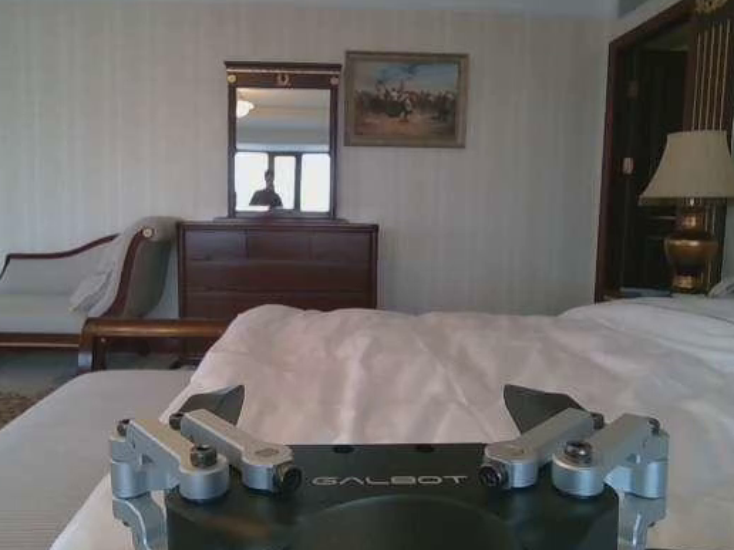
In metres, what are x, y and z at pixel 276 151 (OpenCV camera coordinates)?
(-0.582, -0.797, 3.594)

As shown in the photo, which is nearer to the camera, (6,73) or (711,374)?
(711,374)

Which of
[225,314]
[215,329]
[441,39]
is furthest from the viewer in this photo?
[441,39]

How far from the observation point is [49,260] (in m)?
3.39

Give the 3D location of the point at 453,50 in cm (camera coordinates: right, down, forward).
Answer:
(56.0, -146.4, 366.1)

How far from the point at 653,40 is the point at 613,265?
1.40 metres

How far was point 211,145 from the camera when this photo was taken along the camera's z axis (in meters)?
3.56

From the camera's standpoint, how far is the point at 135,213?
11.682ft

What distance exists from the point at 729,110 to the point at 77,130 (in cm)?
361.7

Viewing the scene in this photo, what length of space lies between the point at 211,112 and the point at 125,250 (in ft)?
3.81

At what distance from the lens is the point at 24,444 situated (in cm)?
110.5

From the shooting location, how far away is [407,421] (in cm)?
83.0

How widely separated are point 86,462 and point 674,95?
12.499 feet

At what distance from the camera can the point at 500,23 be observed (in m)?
3.67

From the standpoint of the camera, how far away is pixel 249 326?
1438 mm

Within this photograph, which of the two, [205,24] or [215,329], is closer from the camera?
[215,329]

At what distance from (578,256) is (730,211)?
126.7cm

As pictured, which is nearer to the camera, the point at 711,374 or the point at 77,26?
the point at 711,374

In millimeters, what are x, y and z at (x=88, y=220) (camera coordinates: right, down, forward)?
(-1792, -348, 3535)

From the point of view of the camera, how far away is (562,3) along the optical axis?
3700 mm

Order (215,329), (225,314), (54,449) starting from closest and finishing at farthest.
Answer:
1. (54,449)
2. (215,329)
3. (225,314)

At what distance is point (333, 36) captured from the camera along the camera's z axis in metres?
3.57

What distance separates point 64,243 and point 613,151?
3.61 m
